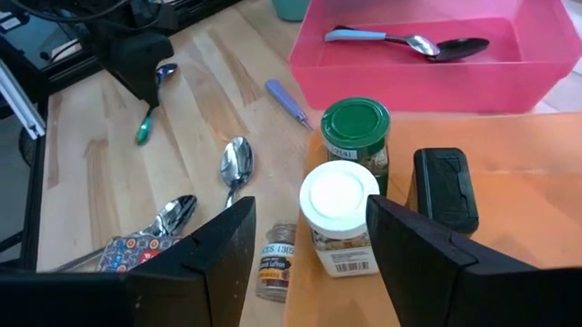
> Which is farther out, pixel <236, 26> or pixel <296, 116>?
Pixel <236, 26>.
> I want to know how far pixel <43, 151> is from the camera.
0.436 m.
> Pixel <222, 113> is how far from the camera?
0.392 m.
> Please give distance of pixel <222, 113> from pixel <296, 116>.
0.105 m.
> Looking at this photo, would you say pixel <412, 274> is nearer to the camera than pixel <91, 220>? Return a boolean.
True
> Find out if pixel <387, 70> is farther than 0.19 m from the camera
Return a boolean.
True
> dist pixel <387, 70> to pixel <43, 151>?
0.492 m.
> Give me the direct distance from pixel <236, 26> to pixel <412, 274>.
0.532 m.
